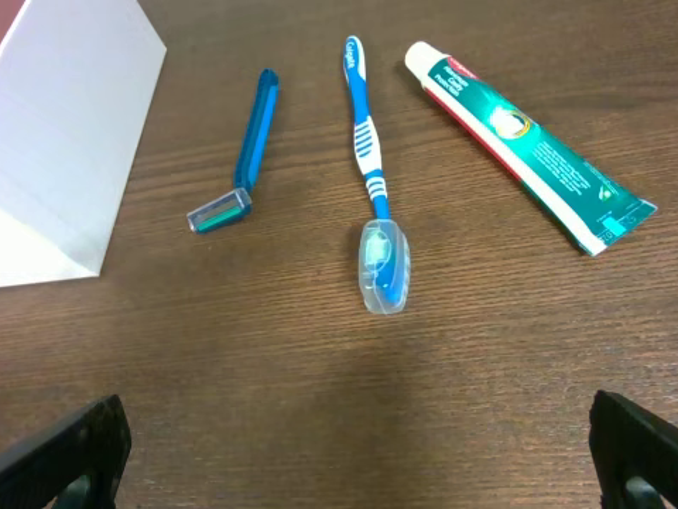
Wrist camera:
Moving sideways, through which edge could the toothpaste tube leave the frame only after the longer trip: right or left? left
Is the toothpaste tube's center x pixel coordinate greater than the white cap located at [423, 55]'s? yes
